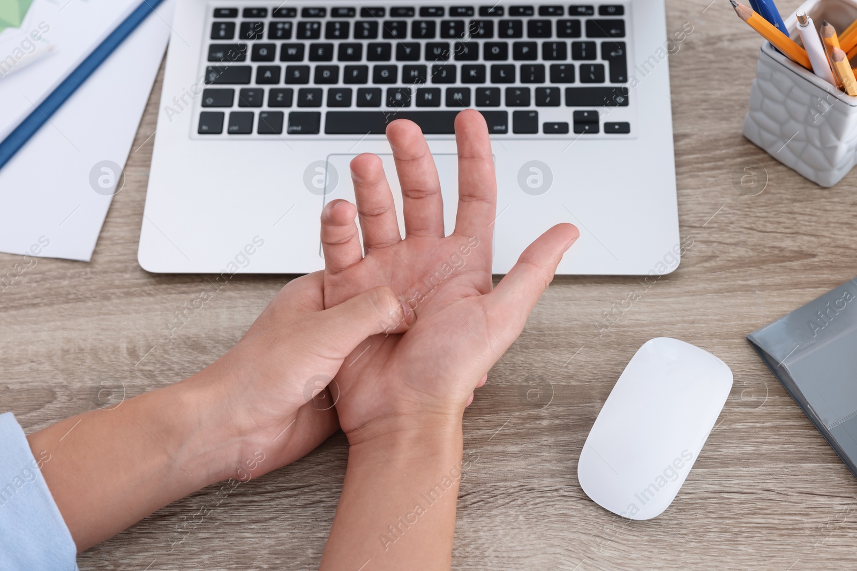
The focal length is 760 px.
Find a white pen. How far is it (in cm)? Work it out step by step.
Position in the image: (814, 47)
Edge pixels: (799, 10), (834, 85)
Apparent span = sqrt((834 - 799)^2 + (85 - 10)^2) = 83 px
Physical span: about 4.6 cm
Distance from the camera = focal length * physical span / apparent span = 760 * 4.6 / 83 = 42.1 cm
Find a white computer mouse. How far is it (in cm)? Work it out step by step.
Position in the image: (653, 428)
Edge pixels: (607, 509), (698, 348)
Apparent span = sqrt((698 - 607)^2 + (509 - 348)^2) = 185 px
Physical span: about 10.1 cm
Distance from the camera = focal length * physical span / apparent span = 760 * 10.1 / 185 = 41.5 cm
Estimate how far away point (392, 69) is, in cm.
52.1
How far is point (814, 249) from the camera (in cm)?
48.2
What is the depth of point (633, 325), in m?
0.47
